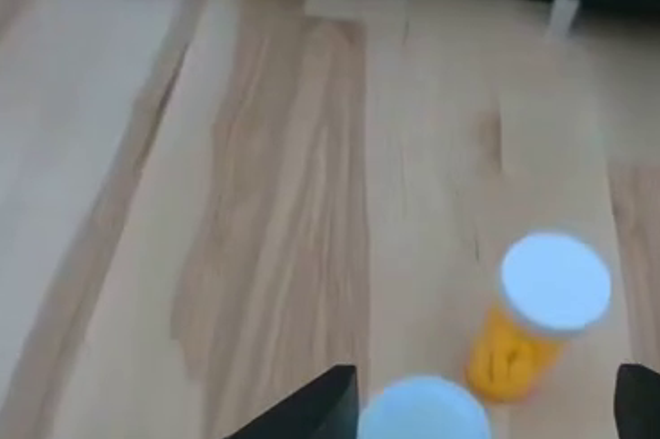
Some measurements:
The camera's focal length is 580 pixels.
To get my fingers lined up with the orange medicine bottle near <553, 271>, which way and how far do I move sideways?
2.2 cm to the right.
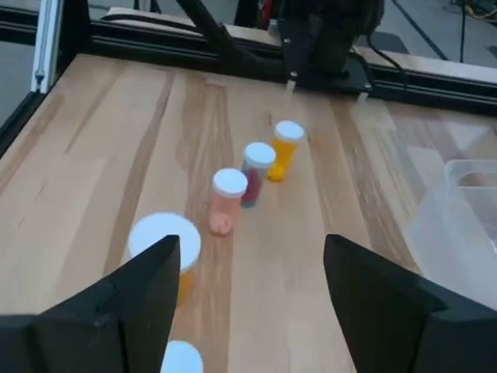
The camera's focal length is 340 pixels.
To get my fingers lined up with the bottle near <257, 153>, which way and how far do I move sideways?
3.0 cm to the right.
